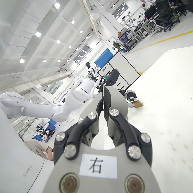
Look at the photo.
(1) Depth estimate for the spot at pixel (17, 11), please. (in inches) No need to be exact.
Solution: 85 inches
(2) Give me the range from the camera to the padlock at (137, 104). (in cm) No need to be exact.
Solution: 37 centimeters
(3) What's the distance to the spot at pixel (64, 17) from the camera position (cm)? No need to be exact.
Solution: 363 centimeters
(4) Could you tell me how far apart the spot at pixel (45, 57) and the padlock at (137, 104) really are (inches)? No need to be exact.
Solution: 219 inches
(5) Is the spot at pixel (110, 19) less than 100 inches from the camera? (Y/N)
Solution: N
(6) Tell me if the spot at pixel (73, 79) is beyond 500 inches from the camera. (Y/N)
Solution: N
